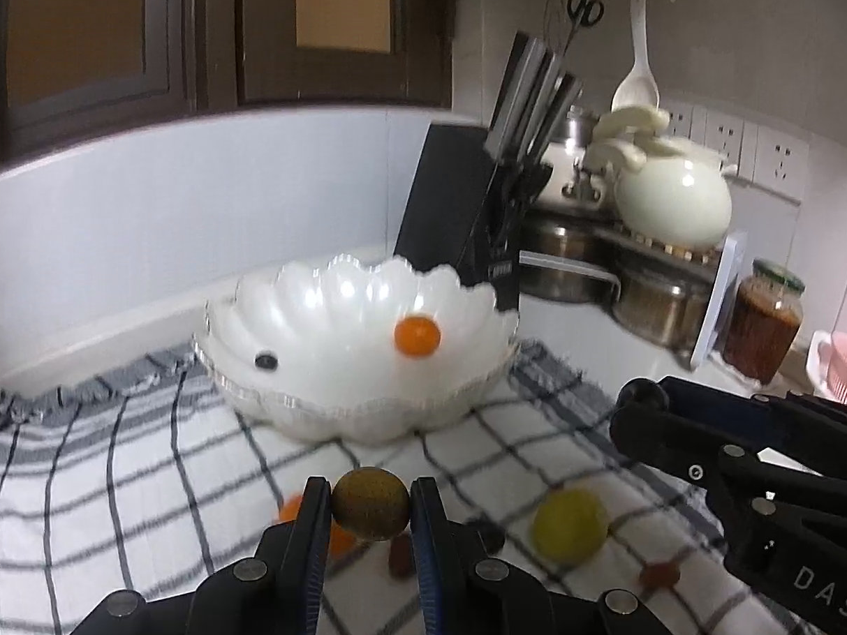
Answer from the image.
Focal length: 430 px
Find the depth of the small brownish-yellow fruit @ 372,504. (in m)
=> 0.113m
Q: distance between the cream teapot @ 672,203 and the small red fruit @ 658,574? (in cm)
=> 38.0cm
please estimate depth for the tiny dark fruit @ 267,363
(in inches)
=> 15.9in
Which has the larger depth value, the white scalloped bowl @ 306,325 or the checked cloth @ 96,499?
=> The white scalloped bowl
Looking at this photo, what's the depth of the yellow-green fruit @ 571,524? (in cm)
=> 22.0cm
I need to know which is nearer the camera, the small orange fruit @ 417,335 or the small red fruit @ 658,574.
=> The small red fruit
